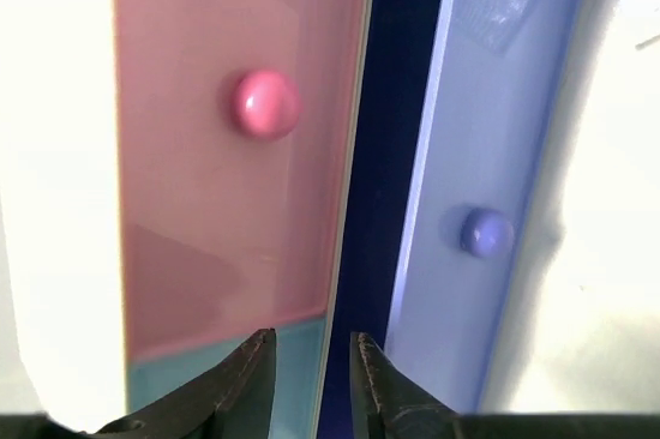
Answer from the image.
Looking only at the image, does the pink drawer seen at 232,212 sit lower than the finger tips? no
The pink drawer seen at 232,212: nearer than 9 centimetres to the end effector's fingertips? yes
